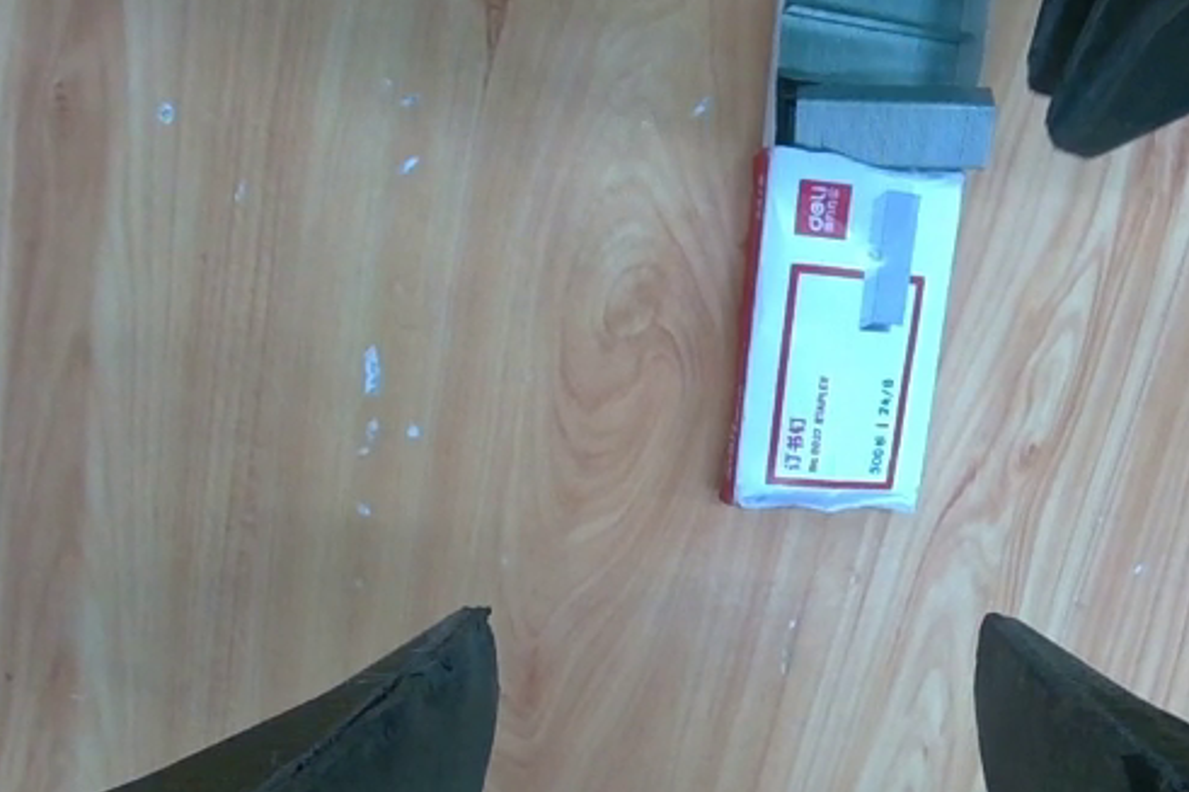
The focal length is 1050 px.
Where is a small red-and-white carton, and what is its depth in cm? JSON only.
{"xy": [856, 224], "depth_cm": 19.5}
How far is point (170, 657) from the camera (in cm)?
20.1
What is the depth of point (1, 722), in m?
0.197
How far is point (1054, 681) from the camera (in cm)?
11.5
